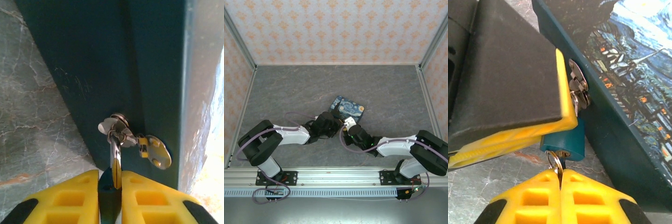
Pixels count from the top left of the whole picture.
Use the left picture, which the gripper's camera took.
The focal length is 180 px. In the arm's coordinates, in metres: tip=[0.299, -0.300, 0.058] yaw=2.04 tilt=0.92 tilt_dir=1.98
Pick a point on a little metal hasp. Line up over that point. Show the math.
Little metal hasp: pixel (117, 126)
Spot straight below the gripper: (53, 146)
Offset right in the picture: about 0.009 m
Offset up in the picture: about 0.028 m
Picture right, in the arm's axes = (cos(yaw), sin(yaw)) = (cos(2.04), sin(2.04)) = (-0.452, 0.892)
Picture up, in the arm's axes = (-sin(yaw), cos(yaw)) = (-0.892, -0.452)
Move = offset right * picture right + offset up * picture up = 0.009 * (-0.452, 0.892) + 0.028 * (-0.892, -0.452) = (-0.029, -0.005) m
New position = tip + move = (0.299, -0.300) + (-0.029, -0.005) = (0.270, -0.305) m
Length of the move = sqrt((-0.029)^2 + (-0.005)^2) = 0.029 m
Lined up already (within 0.02 m)? 0.029 >= 0.02, so no
